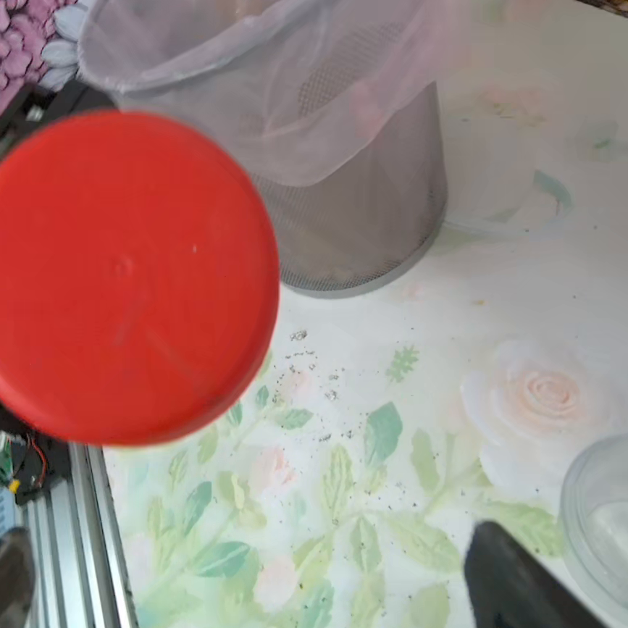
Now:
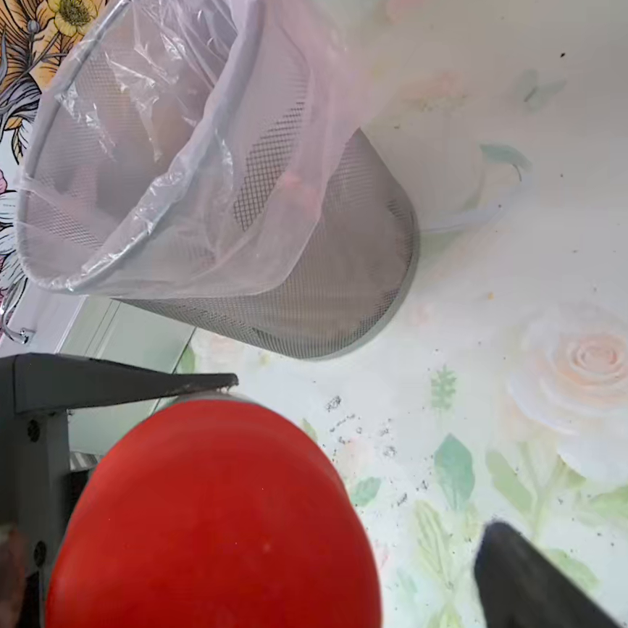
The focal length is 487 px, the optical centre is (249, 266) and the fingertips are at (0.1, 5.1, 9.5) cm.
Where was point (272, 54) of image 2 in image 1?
out of view
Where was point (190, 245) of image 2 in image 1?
[248, 101]
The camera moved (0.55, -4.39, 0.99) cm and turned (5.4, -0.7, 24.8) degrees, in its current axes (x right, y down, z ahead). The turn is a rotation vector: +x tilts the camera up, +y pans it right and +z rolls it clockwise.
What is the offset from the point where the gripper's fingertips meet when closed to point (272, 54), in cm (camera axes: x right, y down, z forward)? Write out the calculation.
In image 1: out of view, so can't triangulate
Estimated depth ~ 27.4 cm
Right of the camera ~ 1.3 cm
Down from the camera ~ -11.1 cm
Offset = (right, down, depth) - fingertips = (1.3, -11.1, 27.4) - (0.1, 5.1, 9.5) = (1.2, -16.2, 17.9) cm
Between the fingers? no
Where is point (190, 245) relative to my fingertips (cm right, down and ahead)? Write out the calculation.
In image 1: (248, 101)
Lens distortion: small, but non-square pixels can throw off triangulation
Estimated depth ~ 27.7 cm
Right of the camera = (x - centre x) * depth / focal length = (190 - 249) * 27.7 / 487 = -3.4 cm
Down from the camera = (y - centre y) * depth / focal length = (245 - 266) * 27.7 / 487 = -1.2 cm
Offset = (right, down, depth) - fingertips = (-3.4, -1.2, 27.7) - (0.1, 5.1, 9.5) = (-3.5, -6.3, 18.2) cm
Between the fingers? no
